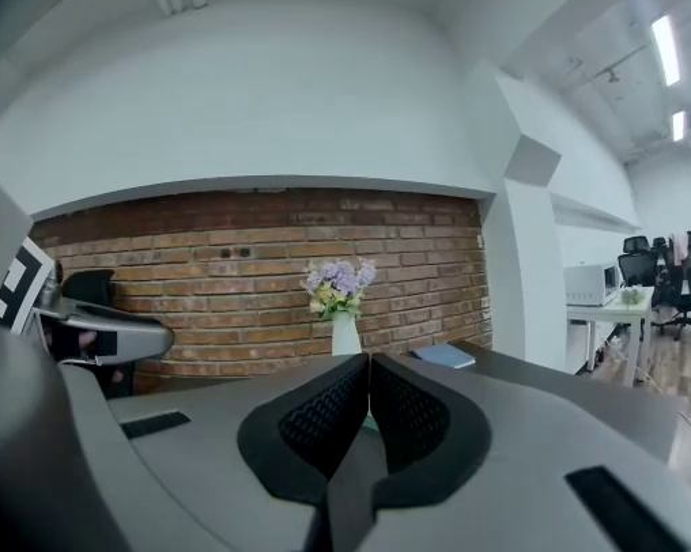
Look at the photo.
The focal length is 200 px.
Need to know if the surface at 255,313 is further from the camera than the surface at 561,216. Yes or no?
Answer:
no
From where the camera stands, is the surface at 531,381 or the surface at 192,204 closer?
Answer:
the surface at 531,381
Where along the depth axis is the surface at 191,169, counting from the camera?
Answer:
21.6 in
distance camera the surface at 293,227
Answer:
28.9 in
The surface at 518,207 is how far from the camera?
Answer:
27.7 in
